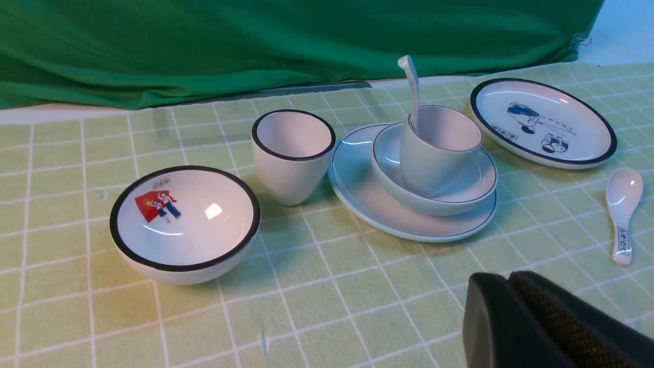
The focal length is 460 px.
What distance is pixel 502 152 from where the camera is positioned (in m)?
0.57

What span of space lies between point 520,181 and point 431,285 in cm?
20.7

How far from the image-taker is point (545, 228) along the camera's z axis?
48.6 cm

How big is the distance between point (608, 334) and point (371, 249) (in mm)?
343

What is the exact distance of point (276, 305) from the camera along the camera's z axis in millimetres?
372

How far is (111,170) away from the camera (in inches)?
18.04

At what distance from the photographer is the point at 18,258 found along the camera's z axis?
372 millimetres

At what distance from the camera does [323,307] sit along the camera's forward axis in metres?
0.38

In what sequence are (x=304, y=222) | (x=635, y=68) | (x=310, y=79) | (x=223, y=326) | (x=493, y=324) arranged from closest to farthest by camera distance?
(x=493, y=324), (x=223, y=326), (x=304, y=222), (x=310, y=79), (x=635, y=68)

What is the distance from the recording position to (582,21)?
0.74m

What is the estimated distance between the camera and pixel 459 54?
2.282 ft

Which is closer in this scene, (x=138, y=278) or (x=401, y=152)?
(x=138, y=278)

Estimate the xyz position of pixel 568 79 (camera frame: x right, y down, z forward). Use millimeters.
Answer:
(389, -178, 750)

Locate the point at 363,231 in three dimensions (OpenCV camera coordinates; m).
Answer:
(0.034, 0.040, 0.445)

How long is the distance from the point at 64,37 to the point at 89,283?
286mm

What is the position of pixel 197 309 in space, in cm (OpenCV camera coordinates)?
(-10.2, 9.3, 36.0)

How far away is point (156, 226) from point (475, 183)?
0.30m

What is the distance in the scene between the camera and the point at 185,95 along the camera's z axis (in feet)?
1.81

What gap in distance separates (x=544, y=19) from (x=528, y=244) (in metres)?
0.42

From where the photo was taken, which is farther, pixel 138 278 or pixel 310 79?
pixel 310 79

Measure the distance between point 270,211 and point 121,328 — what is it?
0.537 ft

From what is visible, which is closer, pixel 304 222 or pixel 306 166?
pixel 306 166

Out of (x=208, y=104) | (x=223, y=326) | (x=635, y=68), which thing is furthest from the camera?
(x=635, y=68)
